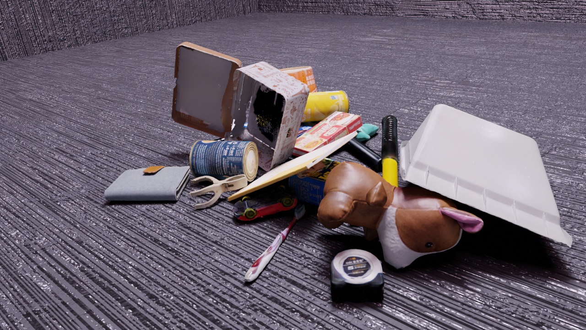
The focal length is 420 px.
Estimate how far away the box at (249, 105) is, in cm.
83.5
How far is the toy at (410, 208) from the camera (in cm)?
55.9
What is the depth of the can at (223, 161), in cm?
78.9
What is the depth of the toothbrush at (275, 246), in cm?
61.3
